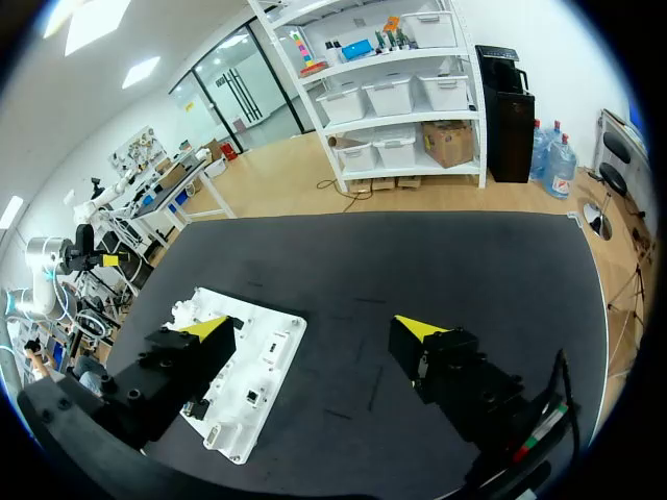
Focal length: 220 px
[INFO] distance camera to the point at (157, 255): 248 cm
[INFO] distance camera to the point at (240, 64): 221 cm
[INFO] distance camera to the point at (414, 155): 130 cm
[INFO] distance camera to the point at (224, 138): 323 cm
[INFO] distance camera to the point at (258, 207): 200 cm
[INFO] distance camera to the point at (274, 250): 44 cm
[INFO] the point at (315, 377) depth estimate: 24 cm
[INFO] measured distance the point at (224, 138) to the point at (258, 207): 221 cm
